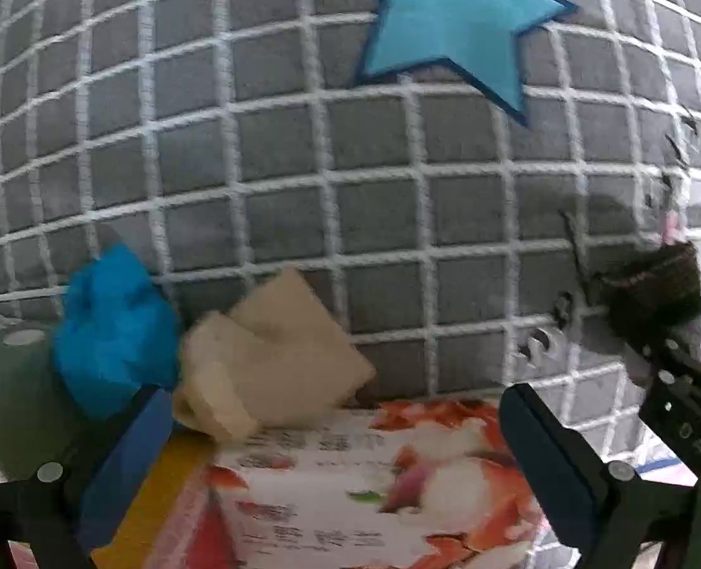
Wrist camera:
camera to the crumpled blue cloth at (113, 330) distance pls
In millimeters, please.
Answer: 134 millimeters
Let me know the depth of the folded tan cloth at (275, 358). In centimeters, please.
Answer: 15 centimeters
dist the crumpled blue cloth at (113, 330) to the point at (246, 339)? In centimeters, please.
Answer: 6 centimeters
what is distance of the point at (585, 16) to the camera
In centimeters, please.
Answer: 15 centimeters
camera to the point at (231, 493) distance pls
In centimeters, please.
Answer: 14 centimeters
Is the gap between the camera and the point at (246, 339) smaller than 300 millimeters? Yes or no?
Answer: Yes
